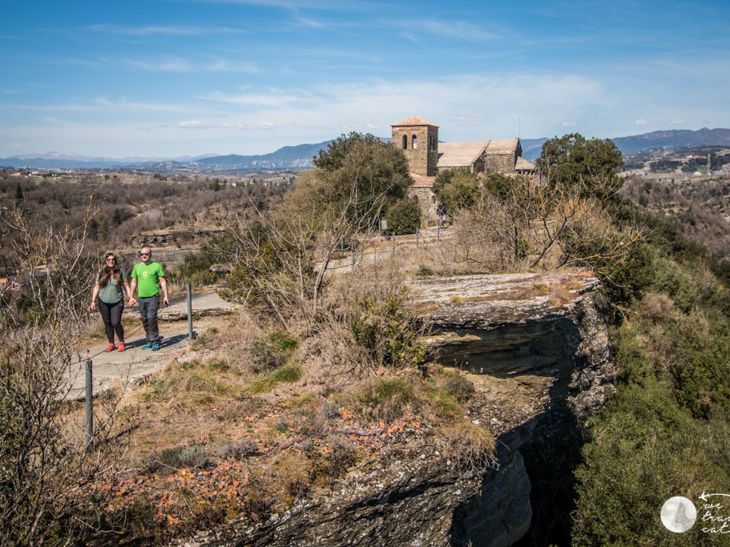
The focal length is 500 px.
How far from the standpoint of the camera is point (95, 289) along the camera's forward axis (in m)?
7.11

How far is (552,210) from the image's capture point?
41.7ft

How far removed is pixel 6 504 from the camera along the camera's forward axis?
320cm

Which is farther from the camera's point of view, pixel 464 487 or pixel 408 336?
pixel 408 336

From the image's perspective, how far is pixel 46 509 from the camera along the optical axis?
11.2 ft

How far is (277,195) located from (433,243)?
28.2 metres

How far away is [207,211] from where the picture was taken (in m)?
52.4

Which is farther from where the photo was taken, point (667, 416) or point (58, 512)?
point (667, 416)

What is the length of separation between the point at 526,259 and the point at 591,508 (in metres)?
5.74

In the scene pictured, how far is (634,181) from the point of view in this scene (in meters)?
51.9

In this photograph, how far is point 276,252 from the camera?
8424mm

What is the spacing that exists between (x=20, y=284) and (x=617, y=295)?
13.7 metres

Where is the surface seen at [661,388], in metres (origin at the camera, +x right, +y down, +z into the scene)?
(6.79, 2.62, 11.50)

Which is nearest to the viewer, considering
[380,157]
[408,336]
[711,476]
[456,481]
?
[456,481]

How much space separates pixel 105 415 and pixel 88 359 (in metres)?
1.50

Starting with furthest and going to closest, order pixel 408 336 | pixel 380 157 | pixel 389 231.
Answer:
pixel 380 157 → pixel 389 231 → pixel 408 336

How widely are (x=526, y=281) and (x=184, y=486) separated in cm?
629

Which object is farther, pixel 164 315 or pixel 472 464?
pixel 164 315

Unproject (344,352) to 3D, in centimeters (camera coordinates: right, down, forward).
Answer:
(-28, 108, 678)

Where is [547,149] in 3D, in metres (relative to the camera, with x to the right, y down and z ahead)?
(8.95, -6.09, 24.55)

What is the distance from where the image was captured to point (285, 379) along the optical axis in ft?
22.1

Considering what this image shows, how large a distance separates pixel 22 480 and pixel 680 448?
10568 mm

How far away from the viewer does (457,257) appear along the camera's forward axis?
12012 millimetres
